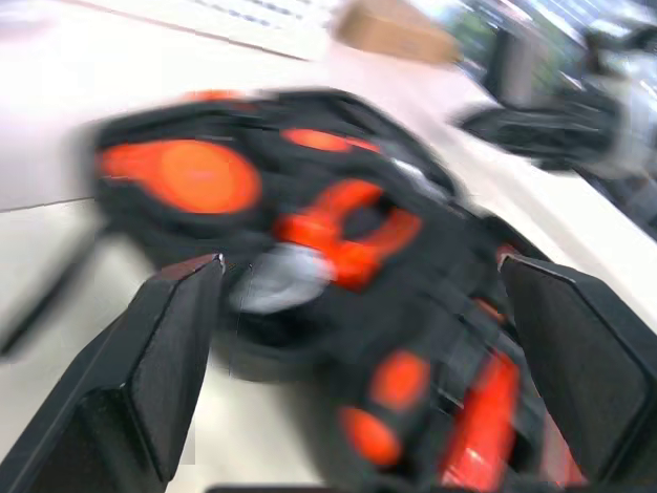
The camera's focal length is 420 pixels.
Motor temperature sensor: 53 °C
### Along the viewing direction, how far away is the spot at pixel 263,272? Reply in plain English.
Depth: 17.8 cm.

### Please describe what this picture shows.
The picture shows a blurred view, between two dark gripper fingers, of a black item with bright orange-red parts lying on a pale surface.

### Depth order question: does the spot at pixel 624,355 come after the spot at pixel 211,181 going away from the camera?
nope

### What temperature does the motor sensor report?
53 °C

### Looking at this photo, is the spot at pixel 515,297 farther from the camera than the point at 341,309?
nope

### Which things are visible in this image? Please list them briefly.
Gripper fingers, black and orange-red items, a brown block-like object, a pale surface

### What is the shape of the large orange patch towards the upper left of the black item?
The patch is rounded.

